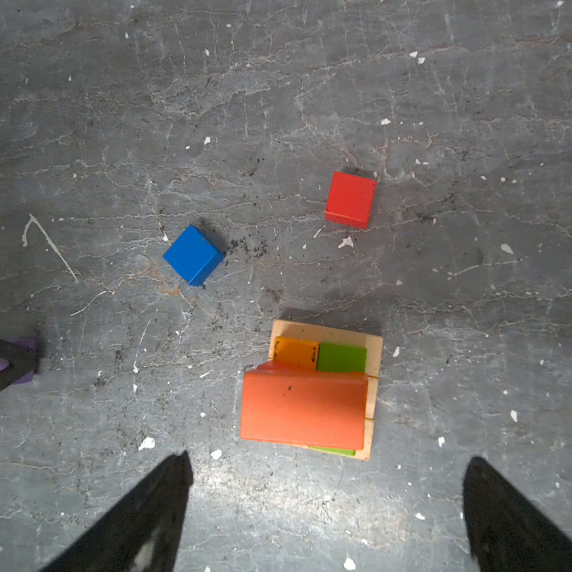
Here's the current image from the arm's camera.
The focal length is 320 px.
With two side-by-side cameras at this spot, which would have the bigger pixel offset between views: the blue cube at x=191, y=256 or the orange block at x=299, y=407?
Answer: the orange block
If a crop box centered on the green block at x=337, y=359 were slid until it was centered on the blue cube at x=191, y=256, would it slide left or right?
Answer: left
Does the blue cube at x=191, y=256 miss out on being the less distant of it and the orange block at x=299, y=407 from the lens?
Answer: yes
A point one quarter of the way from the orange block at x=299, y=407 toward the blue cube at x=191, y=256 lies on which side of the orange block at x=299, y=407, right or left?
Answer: left
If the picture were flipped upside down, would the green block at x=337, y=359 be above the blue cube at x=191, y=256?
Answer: yes
